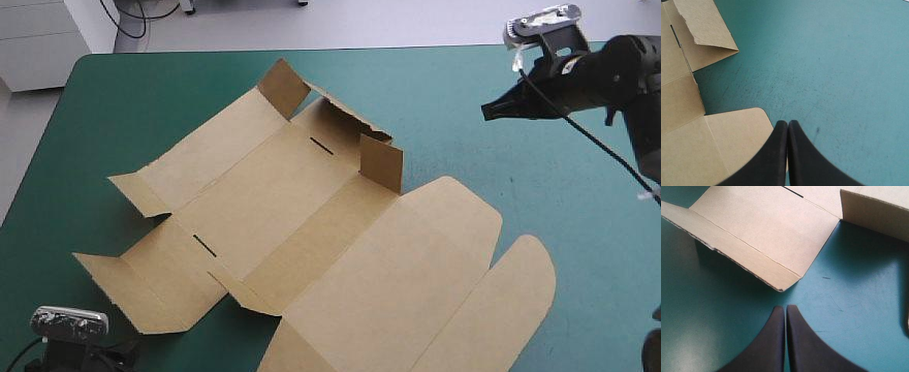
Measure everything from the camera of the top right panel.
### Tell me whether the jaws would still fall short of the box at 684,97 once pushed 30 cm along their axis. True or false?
false

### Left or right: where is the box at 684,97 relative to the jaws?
The box at 684,97? left.

